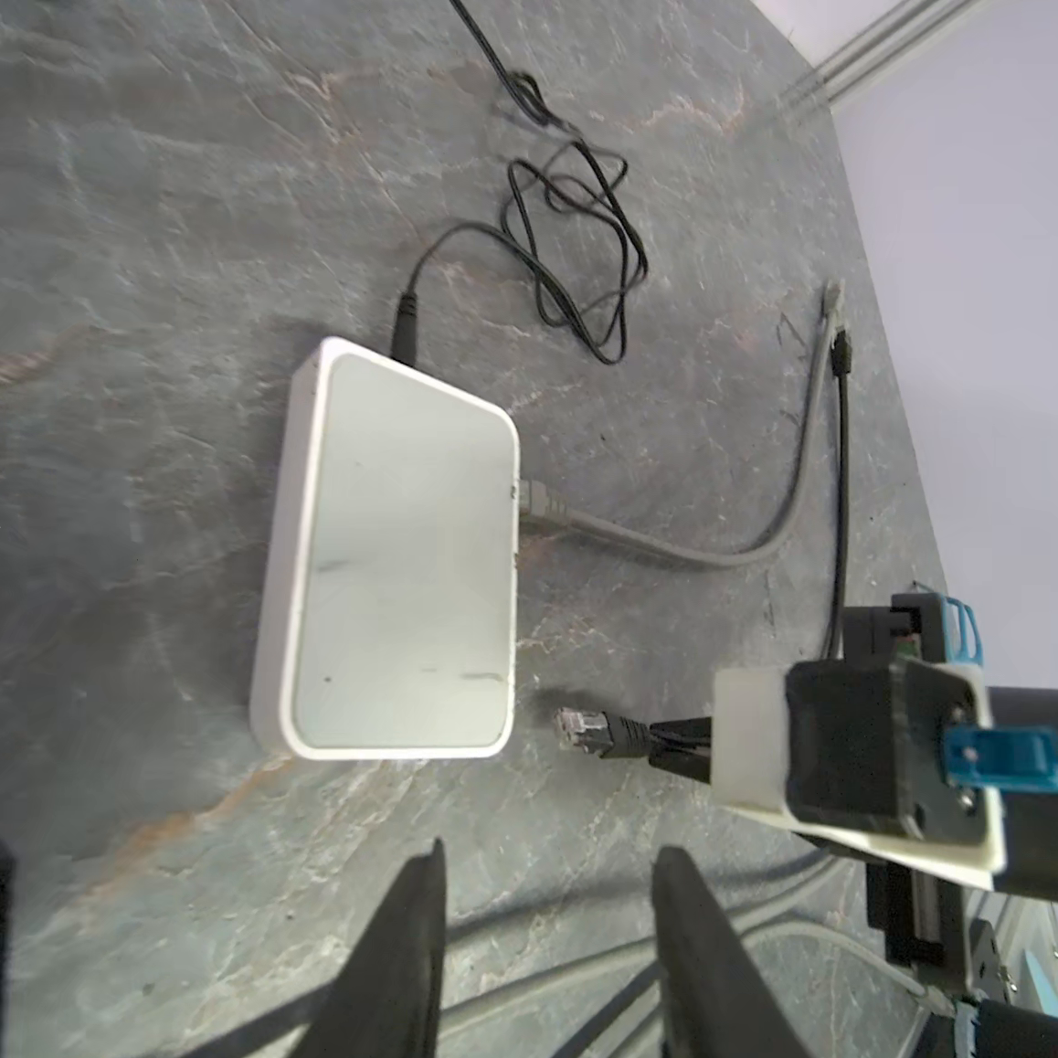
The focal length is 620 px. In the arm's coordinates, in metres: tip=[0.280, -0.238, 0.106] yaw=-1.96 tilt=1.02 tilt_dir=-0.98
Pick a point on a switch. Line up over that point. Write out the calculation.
Switch: pixel (407, 560)
Spot straight below the gripper: (288, 842)
Gap right in the image ≈ 0.015 m
Gap up in the image ≈ 0.068 m
Image right, in the arm's axes = (cos(yaw), sin(yaw)) = (cos(-1.96), sin(-1.96)) = (-0.379, -0.925)
Image up, in the arm's axes = (-sin(yaw), cos(yaw)) = (0.925, -0.379)
Move = gap right × image right + gap up × image up = 0.015 × (-0.379, -0.925) + 0.068 × (0.925, -0.379) = (0.057, -0.040) m
Goal = tip + move = (0.280, -0.238) + (0.057, -0.040) = (0.337, -0.278) m
Length of the move = √(0.057² + (-0.040)²) = 0.070 m
Lined up before the move (within 0.02 m)? 0.070 ≥ 0.02, so no
